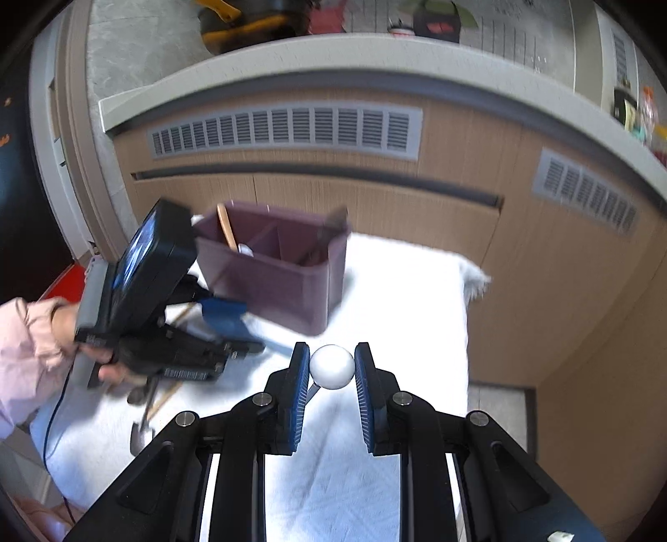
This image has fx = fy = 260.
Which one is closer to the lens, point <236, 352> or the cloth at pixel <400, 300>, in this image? Point <236, 352>
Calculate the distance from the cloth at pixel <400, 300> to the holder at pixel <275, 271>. 17.6 centimetres
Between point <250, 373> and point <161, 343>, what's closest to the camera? Point <161, 343>
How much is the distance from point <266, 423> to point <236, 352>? 16.2 centimetres
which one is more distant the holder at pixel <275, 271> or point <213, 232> Point <213, 232>
